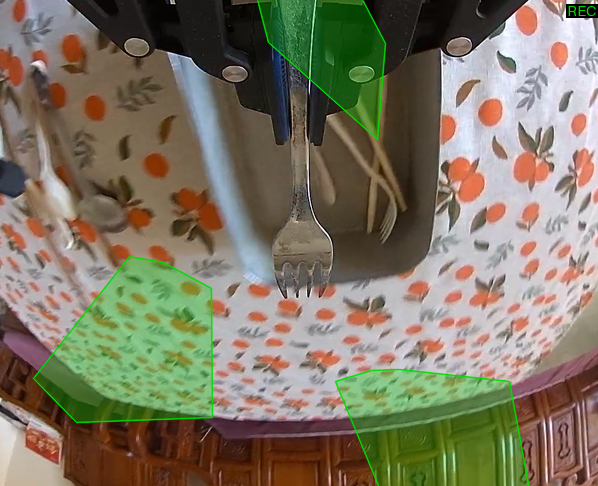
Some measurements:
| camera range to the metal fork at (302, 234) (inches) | 5.5 |
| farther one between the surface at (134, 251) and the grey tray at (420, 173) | surface at (134, 251) |
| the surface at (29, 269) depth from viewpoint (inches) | 12.3 |
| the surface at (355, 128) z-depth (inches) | 7.5 |
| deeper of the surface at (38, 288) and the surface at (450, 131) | surface at (38, 288) |
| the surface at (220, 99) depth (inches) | 6.9 |
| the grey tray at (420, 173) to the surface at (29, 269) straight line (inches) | 18.4 |
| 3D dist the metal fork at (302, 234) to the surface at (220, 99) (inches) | 4.1 |
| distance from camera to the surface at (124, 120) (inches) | 7.4 |
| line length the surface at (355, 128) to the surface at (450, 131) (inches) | 2.7 |
